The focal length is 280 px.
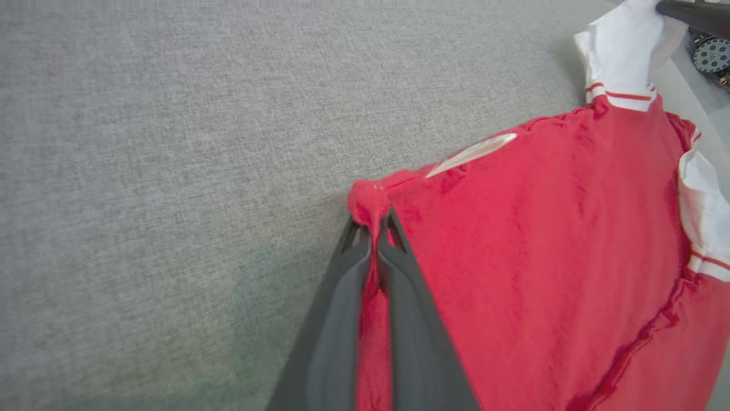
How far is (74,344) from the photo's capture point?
8.3 centimetres

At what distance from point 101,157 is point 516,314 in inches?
7.75

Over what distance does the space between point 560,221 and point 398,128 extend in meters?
0.118

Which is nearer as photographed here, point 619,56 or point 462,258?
point 462,258

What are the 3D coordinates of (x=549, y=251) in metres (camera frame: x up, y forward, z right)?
(-0.032, 0.160, 0.108)

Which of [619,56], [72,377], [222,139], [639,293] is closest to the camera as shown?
[72,377]

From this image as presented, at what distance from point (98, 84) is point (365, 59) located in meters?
0.128

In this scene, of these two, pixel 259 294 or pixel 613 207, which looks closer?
pixel 259 294

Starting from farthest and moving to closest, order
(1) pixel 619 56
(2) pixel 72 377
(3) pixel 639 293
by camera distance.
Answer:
(1) pixel 619 56 > (3) pixel 639 293 > (2) pixel 72 377

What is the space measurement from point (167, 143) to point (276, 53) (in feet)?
0.233

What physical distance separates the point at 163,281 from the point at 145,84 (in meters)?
0.085

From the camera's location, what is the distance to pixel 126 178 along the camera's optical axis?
0.103 meters

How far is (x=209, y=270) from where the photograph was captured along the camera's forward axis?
103 mm

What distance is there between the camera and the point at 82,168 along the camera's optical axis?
3.91 inches

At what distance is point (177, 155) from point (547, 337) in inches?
7.72

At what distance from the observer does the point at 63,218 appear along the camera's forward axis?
93 millimetres

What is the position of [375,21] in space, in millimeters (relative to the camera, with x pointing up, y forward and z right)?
(115, 180, 7)

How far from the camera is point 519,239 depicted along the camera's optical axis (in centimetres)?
15.4

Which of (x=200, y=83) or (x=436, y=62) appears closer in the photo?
(x=200, y=83)

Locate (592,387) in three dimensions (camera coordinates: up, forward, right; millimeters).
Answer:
(-103, 142, 123)

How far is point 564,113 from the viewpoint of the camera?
21.3 cm

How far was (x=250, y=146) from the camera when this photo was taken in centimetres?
12.3

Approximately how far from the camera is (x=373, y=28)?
17.6 centimetres
